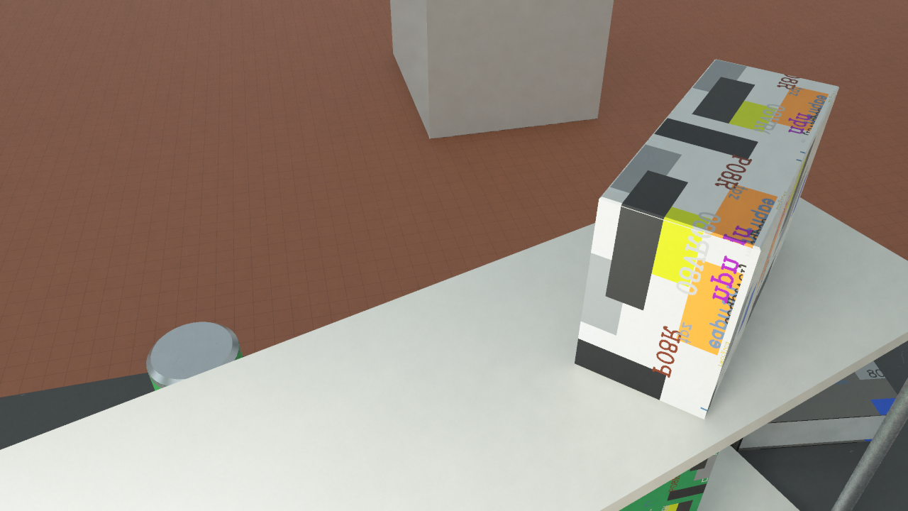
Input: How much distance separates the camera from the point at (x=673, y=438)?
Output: 320mm
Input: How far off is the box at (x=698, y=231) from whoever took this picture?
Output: 276mm
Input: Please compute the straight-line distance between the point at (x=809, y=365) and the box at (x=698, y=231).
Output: 127mm
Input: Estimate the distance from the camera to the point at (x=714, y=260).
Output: 279mm
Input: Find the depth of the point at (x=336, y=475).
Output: 305mm
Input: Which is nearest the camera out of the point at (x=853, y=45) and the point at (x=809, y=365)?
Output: The point at (x=809, y=365)
